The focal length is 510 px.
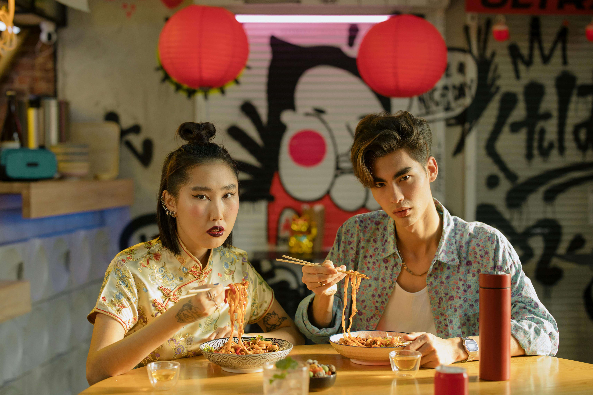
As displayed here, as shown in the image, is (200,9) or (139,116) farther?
(139,116)

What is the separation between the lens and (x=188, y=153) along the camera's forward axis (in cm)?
189

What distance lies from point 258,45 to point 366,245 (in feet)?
8.16

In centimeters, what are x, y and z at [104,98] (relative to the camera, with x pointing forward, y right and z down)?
(412, -154, -80)

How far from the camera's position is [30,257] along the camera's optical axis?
2977 mm

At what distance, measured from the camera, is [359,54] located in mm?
3094

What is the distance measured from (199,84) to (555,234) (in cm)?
302

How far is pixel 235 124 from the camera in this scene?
13.6 feet

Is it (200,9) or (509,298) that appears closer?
(509,298)

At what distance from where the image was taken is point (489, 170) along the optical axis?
4.13 m

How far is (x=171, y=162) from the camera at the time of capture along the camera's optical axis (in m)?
1.92

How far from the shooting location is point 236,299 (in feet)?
5.32

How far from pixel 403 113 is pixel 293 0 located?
232cm

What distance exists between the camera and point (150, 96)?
13.6ft

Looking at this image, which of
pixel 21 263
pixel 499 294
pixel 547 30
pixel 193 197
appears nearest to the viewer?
pixel 499 294

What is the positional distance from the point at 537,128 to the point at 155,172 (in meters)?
3.10

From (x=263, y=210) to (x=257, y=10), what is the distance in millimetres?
1581

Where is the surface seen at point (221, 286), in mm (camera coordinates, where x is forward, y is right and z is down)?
(1442, -210, 250)

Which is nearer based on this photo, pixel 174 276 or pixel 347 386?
pixel 347 386

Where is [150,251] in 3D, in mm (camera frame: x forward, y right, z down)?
(1863, -531, 195)

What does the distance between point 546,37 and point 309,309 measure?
337 cm

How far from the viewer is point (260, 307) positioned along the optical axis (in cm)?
202

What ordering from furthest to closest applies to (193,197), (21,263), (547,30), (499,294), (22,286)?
(547,30) → (21,263) → (22,286) → (193,197) → (499,294)
